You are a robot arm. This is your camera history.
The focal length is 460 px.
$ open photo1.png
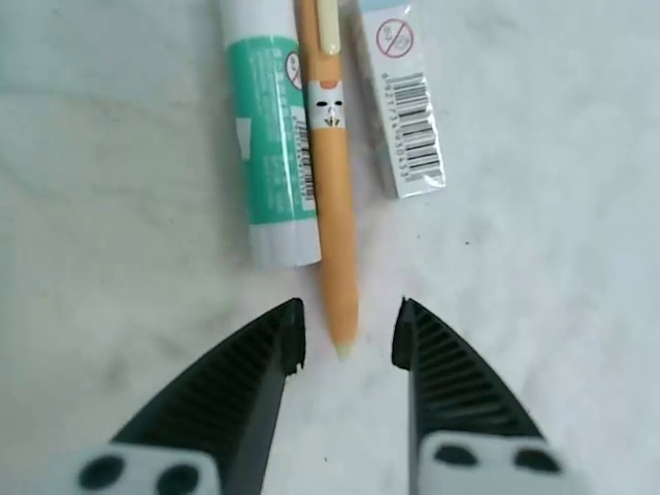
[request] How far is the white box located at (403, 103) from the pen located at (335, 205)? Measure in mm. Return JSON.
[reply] {"answer_mm": 38}
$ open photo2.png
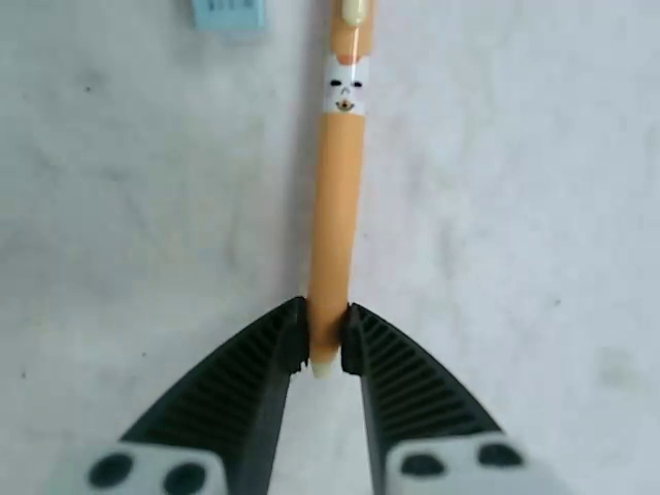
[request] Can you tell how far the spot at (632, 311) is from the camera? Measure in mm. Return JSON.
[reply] {"answer_mm": 162}
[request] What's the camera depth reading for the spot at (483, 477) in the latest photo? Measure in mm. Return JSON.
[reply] {"answer_mm": 70}
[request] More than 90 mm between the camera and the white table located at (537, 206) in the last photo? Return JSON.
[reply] {"answer": true}
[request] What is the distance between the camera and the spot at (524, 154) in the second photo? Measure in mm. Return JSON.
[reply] {"answer_mm": 144}
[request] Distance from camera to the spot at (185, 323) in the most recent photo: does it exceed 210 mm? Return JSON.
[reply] {"answer": false}
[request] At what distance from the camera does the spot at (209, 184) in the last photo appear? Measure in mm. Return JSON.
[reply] {"answer_mm": 136}
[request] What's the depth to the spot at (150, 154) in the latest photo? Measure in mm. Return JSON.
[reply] {"answer_mm": 133}
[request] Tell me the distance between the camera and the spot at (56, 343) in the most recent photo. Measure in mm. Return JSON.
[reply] {"answer_mm": 144}
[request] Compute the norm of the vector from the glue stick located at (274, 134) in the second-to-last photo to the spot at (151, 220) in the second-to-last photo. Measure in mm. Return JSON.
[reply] {"answer_mm": 52}
